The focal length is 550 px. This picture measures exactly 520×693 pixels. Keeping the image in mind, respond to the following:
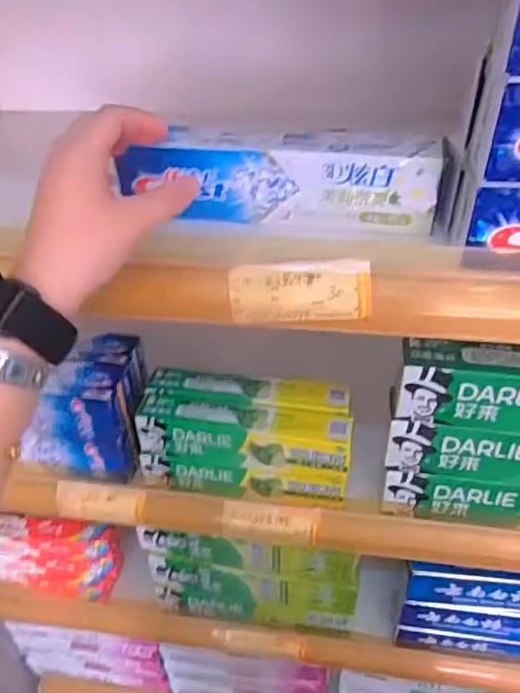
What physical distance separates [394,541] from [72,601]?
16.74 inches

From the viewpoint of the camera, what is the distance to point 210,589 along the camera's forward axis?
632 mm

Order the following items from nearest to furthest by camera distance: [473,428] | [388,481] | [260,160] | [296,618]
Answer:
[260,160] < [473,428] < [388,481] < [296,618]

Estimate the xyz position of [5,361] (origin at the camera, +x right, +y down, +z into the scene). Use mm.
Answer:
(-119, 7, 259)

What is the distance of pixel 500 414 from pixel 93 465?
0.358 metres

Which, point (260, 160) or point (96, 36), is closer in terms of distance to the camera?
point (260, 160)

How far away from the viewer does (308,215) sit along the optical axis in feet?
1.300

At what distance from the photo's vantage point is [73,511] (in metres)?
0.537

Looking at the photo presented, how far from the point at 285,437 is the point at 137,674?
58.3cm

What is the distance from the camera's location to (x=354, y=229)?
39.6 cm

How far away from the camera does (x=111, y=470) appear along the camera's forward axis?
519 mm

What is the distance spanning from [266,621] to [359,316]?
1.496ft

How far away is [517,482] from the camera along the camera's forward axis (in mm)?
449

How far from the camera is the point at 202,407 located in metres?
0.485

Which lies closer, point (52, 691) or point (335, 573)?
point (335, 573)

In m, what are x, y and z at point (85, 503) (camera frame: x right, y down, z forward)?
(-0.168, 0.151, 0.531)

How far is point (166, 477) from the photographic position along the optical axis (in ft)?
1.683

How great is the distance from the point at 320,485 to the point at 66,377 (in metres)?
0.243

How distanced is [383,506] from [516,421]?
14.4 cm

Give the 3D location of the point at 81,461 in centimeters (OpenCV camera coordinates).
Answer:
(-16.8, 10.8, 51.9)

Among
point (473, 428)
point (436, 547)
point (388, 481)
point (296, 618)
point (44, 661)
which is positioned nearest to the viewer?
point (473, 428)

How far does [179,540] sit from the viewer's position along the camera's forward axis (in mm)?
607

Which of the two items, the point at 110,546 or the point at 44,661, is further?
the point at 44,661
